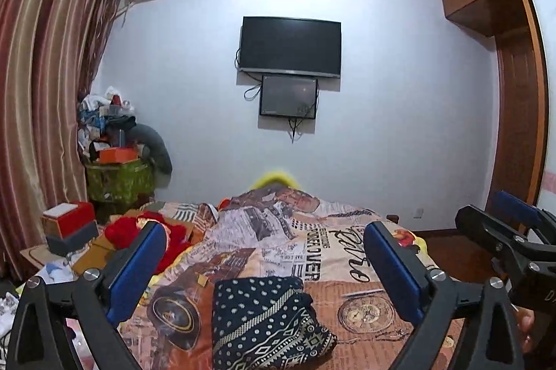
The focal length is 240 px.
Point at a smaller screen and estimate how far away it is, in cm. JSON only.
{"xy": [288, 96], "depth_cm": 165.0}
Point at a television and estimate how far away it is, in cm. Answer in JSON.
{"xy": [290, 45], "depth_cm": 160.4}
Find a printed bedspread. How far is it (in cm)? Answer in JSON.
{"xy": [342, 256], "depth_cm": 63.4}
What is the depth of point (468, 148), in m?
1.638
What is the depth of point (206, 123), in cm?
180.1
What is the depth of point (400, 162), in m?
1.725
